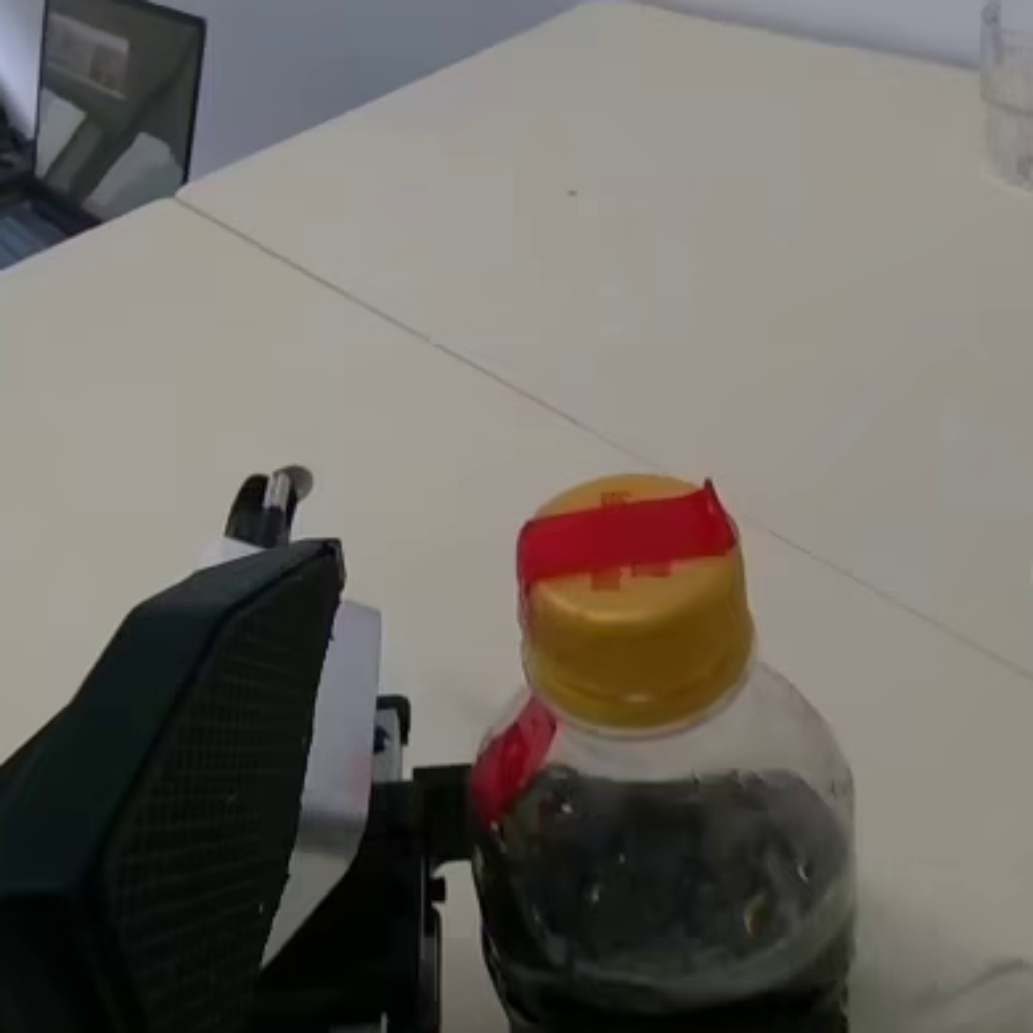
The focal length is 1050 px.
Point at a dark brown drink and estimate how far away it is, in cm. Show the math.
Position in the image: (668, 885)
Edge pixels: (642, 474), (674, 1013)
Size in pixels = sqrt((674 - 642)^2 + (1013 - 474)^2) = 540 px
Physical size: about 7.7 cm
Distance = focal length * physical size / size in pixels = 1050 * 7.7 / 540 = 15.0 cm
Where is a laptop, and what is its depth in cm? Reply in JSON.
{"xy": [112, 88], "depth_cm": 99.3}
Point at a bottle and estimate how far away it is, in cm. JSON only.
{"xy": [652, 817], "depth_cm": 13.9}
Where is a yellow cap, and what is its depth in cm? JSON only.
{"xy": [637, 591], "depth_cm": 12.2}
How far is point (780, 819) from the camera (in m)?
0.145
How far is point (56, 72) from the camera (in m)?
1.035
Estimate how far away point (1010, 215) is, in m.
0.505
